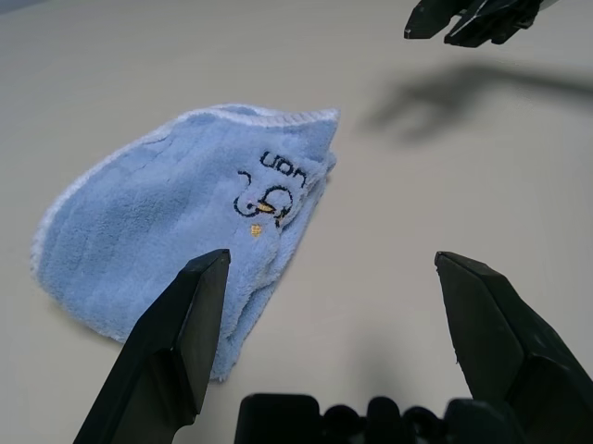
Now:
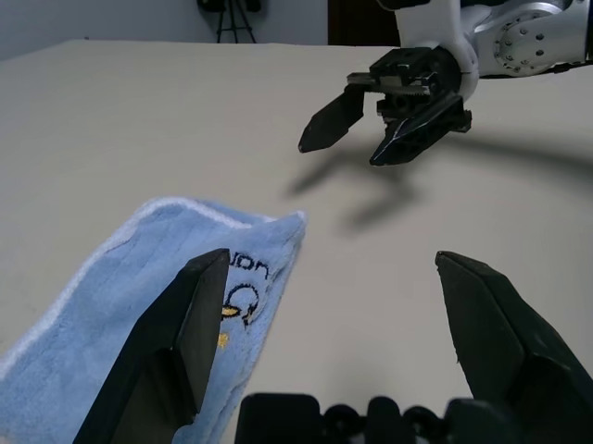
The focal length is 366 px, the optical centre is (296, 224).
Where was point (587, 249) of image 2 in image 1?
out of view
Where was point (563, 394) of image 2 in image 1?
on the gripper
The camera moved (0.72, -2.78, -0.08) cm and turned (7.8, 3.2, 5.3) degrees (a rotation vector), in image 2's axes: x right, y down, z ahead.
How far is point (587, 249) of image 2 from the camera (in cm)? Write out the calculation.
Same point in image 1: out of view, so can't triangulate
Estimated depth ≈ 27.1 cm
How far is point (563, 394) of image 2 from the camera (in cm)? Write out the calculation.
Same point in image 1: it moves with the camera, so can't triangulate
Estimated depth ≈ 6.7 cm
